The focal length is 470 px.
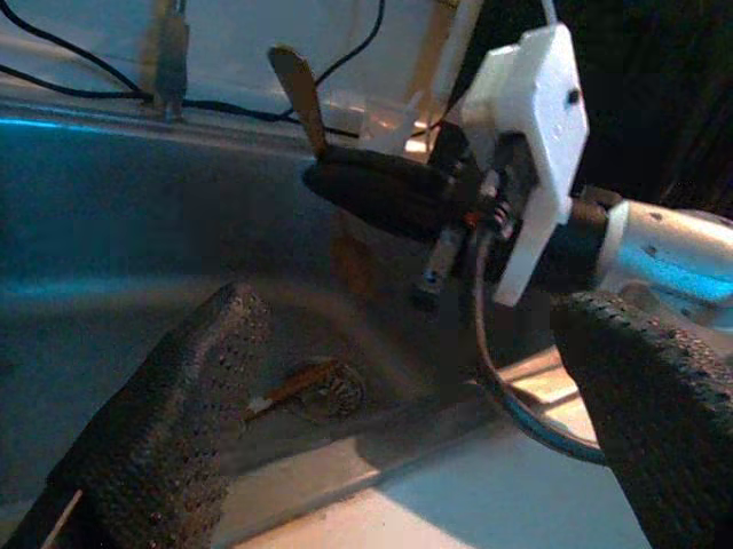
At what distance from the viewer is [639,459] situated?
7.3 centimetres

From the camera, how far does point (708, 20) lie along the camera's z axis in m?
0.368

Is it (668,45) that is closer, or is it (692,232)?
(692,232)

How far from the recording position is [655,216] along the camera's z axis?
0.204 m

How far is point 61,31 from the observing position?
0.414 m

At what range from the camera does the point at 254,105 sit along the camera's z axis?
0.541 meters

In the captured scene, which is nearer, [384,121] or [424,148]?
[384,121]

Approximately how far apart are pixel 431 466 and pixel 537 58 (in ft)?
0.492

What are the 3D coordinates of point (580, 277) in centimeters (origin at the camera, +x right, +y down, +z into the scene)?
(9.5, 0.1, 21.1)

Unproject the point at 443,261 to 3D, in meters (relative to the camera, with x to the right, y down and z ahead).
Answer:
(0.030, -0.005, 0.191)

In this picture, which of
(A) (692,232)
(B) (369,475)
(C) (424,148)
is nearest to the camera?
(B) (369,475)

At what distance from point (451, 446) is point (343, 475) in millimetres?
50

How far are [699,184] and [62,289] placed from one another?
1.859 feet

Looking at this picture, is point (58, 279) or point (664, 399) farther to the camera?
point (58, 279)

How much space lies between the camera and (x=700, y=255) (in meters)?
0.196

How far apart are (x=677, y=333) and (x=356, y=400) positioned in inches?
16.75

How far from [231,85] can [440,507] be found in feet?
1.654

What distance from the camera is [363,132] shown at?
530 millimetres

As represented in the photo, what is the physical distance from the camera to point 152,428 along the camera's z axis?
6.3 cm

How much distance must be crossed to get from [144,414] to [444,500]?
13.2 cm

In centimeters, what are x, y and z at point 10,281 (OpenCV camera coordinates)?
(-31.1, 0.6, 39.4)

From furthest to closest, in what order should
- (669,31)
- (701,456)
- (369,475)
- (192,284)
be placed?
(192,284)
(669,31)
(369,475)
(701,456)

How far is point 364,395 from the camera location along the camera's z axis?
489mm
